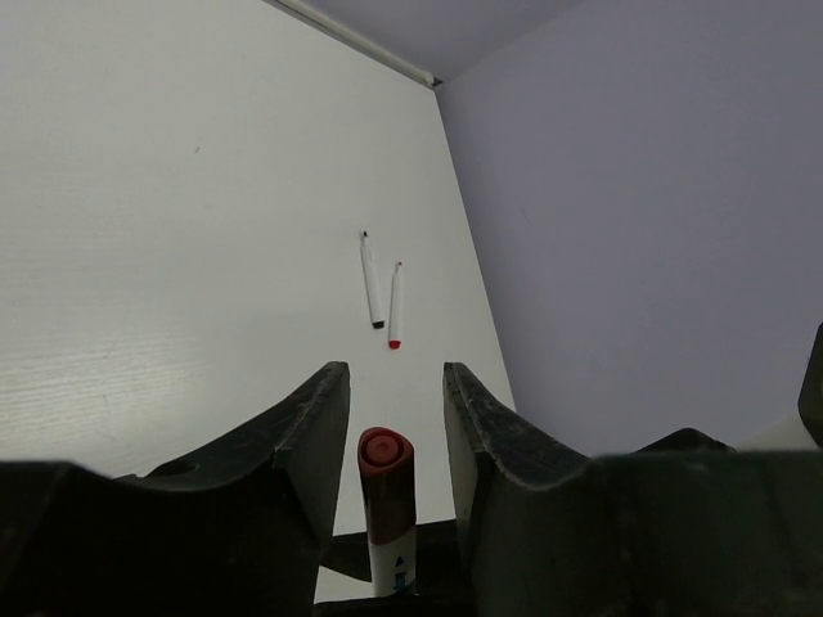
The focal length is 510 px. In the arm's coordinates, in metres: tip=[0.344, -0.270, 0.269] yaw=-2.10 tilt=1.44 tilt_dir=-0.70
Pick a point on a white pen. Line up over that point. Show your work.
White pen: pixel (369, 270)
Spot straight below the gripper: (65, 466)
Offset right in the image ≈ 0.233 m
Offset up in the image ≈ 0.240 m
Image right, in the arm's axes = (cos(yaw), sin(yaw)) = (cos(-2.10), sin(-2.10)) = (-0.505, -0.863)
Image up, in the arm's axes = (-sin(yaw), cos(yaw)) = (0.863, -0.505)
Move = offset right · image right + offset up · image up = 0.233 · (-0.505, -0.863) + 0.240 · (0.863, -0.505) = (0.089, -0.322) m
New position = tip + move = (0.344, -0.270) + (0.089, -0.322) = (0.433, -0.592) m
Distance to move = √(0.089² + (-0.322)²) = 0.334 m
Lined up to begin with (within 0.02 m)? 0.334 ≥ 0.02, so no
